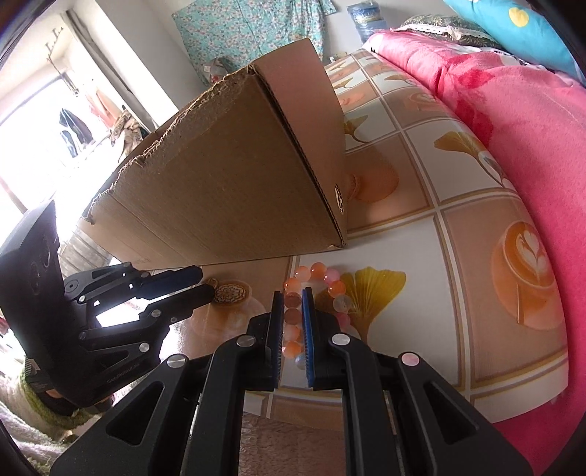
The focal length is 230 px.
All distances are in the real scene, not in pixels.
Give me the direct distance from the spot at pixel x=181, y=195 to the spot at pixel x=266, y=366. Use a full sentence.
The straight-line distance between the spot at pixel x=181, y=195 and the spot at pixel x=266, y=366 is 0.101 m.
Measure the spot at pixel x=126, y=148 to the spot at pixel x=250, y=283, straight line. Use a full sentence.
A string stretched from the spot at pixel x=126, y=148 to the spot at pixel x=250, y=283 would measure 2.140 m.
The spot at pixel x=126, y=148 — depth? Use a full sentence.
The spot at pixel x=126, y=148 sits 1.493 m from the camera.
